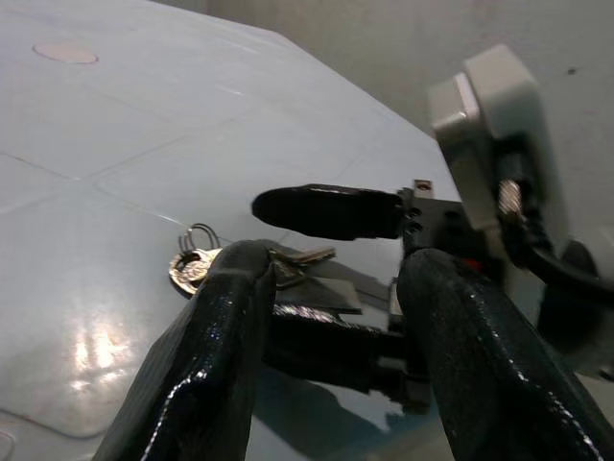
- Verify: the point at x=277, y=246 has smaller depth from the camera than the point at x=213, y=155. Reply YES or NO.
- YES
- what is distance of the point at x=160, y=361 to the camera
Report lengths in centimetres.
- 6.2 centimeters
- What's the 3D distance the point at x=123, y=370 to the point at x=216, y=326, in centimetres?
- 8.9 centimeters
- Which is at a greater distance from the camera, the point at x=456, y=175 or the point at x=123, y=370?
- the point at x=123, y=370
